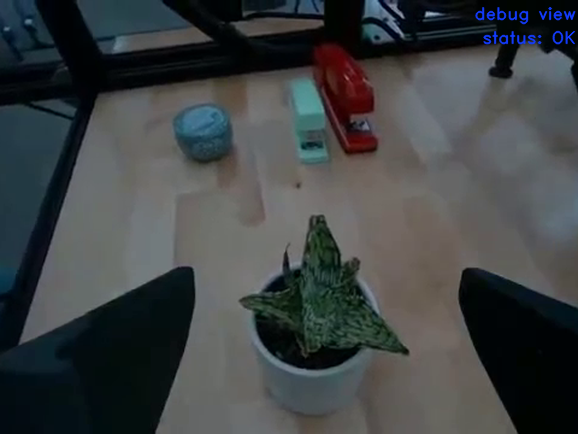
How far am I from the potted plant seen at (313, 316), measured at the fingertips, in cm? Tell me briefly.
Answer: My estimate: 10.0 cm.
